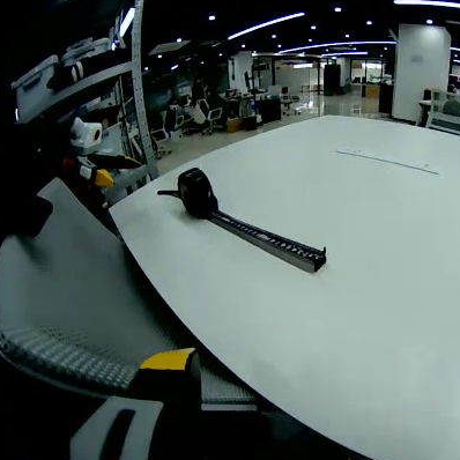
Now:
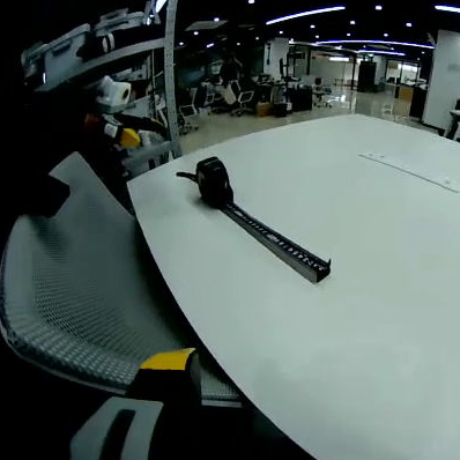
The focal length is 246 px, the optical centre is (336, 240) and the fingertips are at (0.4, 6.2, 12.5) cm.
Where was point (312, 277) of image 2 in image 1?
[308, 267]
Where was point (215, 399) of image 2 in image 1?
[227, 402]
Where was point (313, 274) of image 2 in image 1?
[310, 264]
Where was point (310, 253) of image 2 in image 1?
[303, 245]
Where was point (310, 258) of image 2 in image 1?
[304, 249]
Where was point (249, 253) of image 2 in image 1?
[240, 255]
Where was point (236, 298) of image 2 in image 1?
[233, 299]
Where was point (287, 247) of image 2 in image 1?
[279, 243]
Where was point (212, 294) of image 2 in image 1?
[208, 298]
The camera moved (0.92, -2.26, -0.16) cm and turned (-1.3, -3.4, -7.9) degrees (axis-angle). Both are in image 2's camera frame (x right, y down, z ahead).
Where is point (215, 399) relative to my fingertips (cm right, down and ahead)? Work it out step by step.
In image 1: (227, 402)
Lens distortion: too large to triangulate
Depth ≈ 16.9 cm
Right of the camera ≈ -11.0 cm
Down from the camera ≈ 14.5 cm
From the fingertips = (right, down, depth) − fingertips = (-11.0, 14.5, 16.9) − (0.4, 6.2, 12.5) = (-11.4, 8.3, 4.4) cm
Between the fingers? no
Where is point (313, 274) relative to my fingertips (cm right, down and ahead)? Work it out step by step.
In image 1: (310, 264)
Lens distortion: small
Corrected for the turn = (310, 264) rotated by (1.3, 3.4, 7.9) degrees = (322, 256)
Shift in y = 256 − 274 = -18 px
Pixels from centre = 256 − 240 = 16 px
Depth = (focal length × move down − pixels from centre × move ahead) ÷ shift = (246 × (-2.26) − 16 × (-0.16)) ÷ (-18) = (-555.96 − (-2.56)) ÷ (-18) = -553.4 ÷ (-18) = 30.7 cm
Right of the camera = (x − centre x) × depth ÷ focal length = (313 − 336) × 30.7 ÷ 246 = -2.9 cm
Down from the camera = (y − centre y) × depth ÷ focal length = (274 − 240) × 30.7 ÷ 246 = 4.2 cm
From the fingertips = (right, down, depth) − fingertips = (-2.9, 4.2, 30.7) − (0.4, 6.2, 12.5) = (-3.3, -2.0, 18.2) cm
Between the fingers? no
